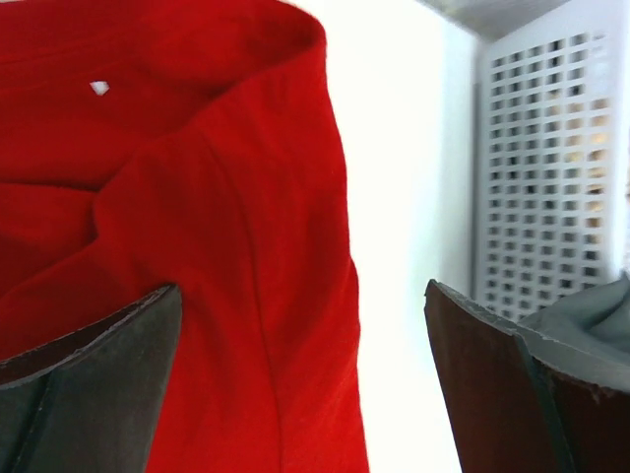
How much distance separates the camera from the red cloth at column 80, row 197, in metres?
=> 0.122 m
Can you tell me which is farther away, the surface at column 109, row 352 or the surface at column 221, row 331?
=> The surface at column 221, row 331
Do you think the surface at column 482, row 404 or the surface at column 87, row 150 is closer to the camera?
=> The surface at column 482, row 404
